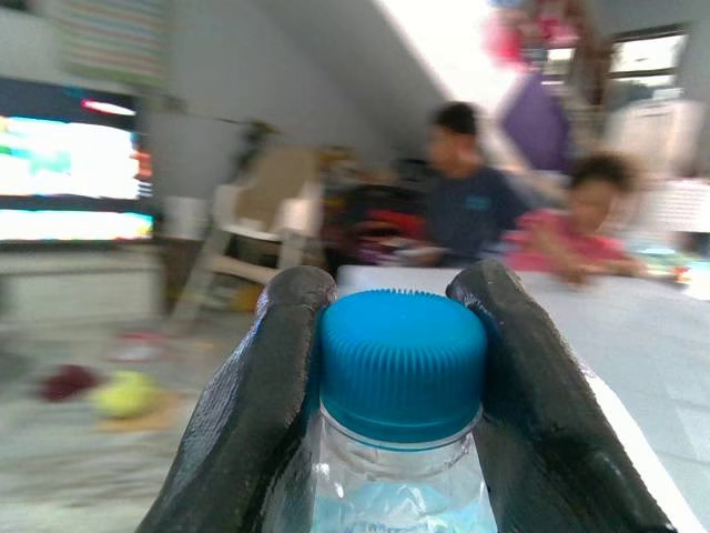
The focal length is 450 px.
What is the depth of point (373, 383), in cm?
6.7
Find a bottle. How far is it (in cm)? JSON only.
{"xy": [397, 471], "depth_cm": 7.9}
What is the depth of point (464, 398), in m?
0.072
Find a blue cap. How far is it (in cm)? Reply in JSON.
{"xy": [403, 352], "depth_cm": 6.7}
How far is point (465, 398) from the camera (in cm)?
7.2
